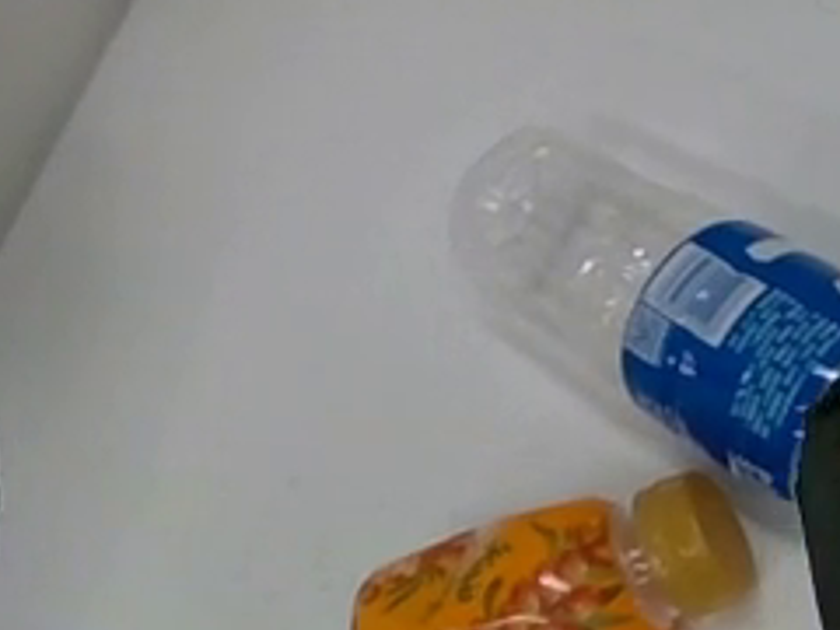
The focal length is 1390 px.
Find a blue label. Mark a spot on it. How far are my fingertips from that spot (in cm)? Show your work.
Where the fingertips would meet: pixel (395, 437), depth ≈ 14.9 cm
Blue label: pixel (743, 327), depth ≈ 37.6 cm
Forward = object depth - fingertip depth = 37.6 - 14.9 = 22.7 cm
Right of the fingertips ≈ 8.6 cm
Down from the fingertips ≈ -0.1 cm
Total distance = sqrt(forward^2 + right^2 + down^2) = sqrt(22.7^2 + 8.6^2 + (-0.1)^2) = 24.3 cm
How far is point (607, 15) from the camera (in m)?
0.553
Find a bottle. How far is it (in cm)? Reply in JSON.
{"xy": [526, 617], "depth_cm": 39.3}
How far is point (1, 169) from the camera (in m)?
0.814
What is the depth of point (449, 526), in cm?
49.8
